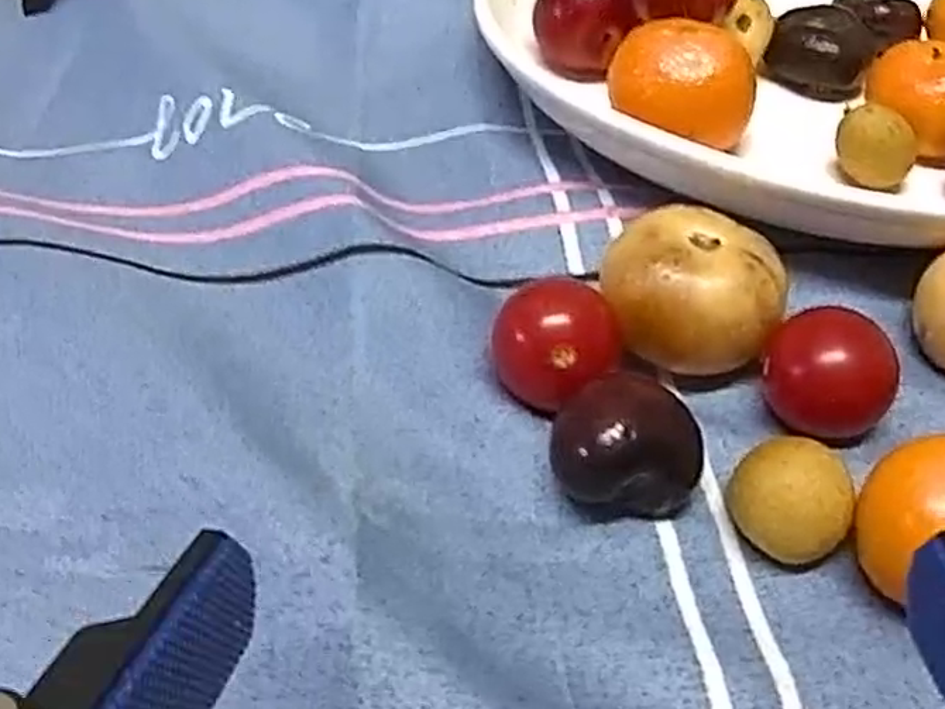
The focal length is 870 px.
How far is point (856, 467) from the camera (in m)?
0.194
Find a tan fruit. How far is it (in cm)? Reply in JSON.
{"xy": [691, 288], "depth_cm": 19.7}
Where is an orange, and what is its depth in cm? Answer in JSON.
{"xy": [935, 509], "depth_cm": 15.3}
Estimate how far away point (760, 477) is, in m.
0.168
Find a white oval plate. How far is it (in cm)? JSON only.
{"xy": [859, 212], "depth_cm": 21.5}
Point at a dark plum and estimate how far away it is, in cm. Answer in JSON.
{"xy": [626, 444], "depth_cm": 17.0}
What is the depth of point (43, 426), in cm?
17.7
